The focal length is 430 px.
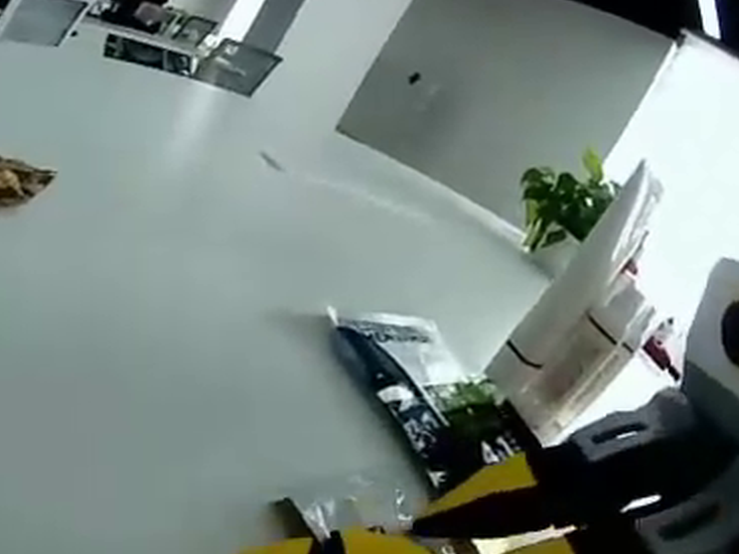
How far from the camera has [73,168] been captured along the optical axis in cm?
23.4

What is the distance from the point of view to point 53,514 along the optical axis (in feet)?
0.243

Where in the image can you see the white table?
[33,377]

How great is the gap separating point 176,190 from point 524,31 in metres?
3.425

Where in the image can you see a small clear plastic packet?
(355,504)

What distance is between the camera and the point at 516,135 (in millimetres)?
2769

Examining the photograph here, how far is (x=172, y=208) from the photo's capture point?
255 mm

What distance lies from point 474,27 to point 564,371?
3.668 meters

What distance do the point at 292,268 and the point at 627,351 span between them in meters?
0.237

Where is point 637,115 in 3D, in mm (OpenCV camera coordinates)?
(1767, -1112, 2246)

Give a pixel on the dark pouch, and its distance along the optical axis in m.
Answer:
(413,381), 0.224 m

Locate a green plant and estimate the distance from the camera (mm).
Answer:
[564, 210], 1049 mm

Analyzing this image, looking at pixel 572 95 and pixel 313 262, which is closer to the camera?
pixel 313 262

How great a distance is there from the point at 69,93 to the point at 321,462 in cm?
50.2

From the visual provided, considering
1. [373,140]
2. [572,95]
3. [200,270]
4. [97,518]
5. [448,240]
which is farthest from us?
[373,140]

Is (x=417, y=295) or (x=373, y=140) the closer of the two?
(x=417, y=295)

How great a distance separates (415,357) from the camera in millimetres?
250

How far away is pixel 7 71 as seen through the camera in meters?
0.360

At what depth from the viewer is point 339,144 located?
0.956 m

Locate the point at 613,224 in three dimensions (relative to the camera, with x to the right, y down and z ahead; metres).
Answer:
(0.148, -0.036, 0.227)

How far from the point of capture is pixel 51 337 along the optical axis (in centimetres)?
12.1
